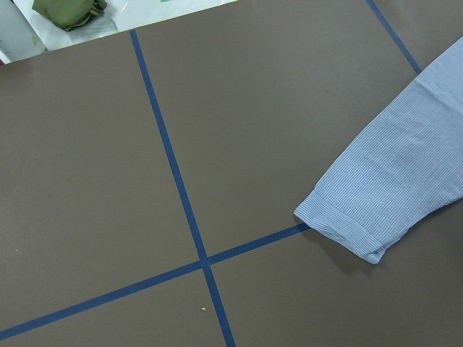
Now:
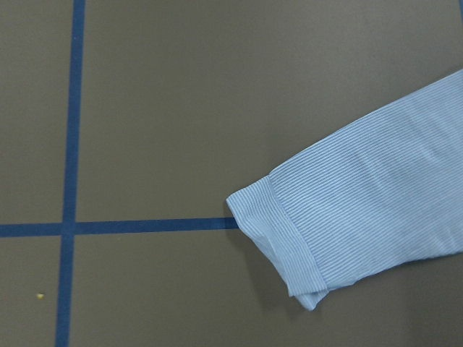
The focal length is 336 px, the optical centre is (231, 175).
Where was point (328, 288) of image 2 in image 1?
[383, 245]
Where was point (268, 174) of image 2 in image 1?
[313, 188]
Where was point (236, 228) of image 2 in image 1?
[307, 228]
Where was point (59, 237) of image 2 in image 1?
[201, 269]
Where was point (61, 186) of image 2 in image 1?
[192, 238]
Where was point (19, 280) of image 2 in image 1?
[188, 303]
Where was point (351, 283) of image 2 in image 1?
[399, 238]
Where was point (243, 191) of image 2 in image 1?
[303, 204]
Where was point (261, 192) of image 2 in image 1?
[314, 200]
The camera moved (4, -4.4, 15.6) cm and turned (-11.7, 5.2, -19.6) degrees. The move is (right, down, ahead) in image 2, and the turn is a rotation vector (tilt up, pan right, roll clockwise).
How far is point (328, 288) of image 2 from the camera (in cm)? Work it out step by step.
In image 1: (383, 245)
Lens distortion: small
Corrected for the turn = (383, 245) rotated by (11.7, -5.2, 19.6) degrees = (325, 214)
Parallax in y = 214 - 288 = -74 px
Pixels from centre = 214 - 175 = 39 px
Depth = (focal length * move down - pixels from centre * move ahead) / parallax = (336 * (-4.4) - 39 * 15.6) / (-74) = (-1478.4 - 608.4) / (-74) = -2086.8 / (-74) = 28.2 cm
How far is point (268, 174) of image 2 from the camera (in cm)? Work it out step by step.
In image 1: (313, 188)
Lens distortion: small
Corrected for the turn = (313, 188) rotated by (11.7, -5.2, 19.6) degrees = (285, 142)
Parallax in y = 142 - 174 = -32 px
Pixels from centre = 142 - 175 = -33 px
Depth = (focal length * move down - pixels from centre * move ahead) / parallax = (336 * (-4.4) - (-33) * 15.6) / (-32) = (-1478.4 - (-514.8)) / (-32) = -963.6 / (-32) = 30.1 cm
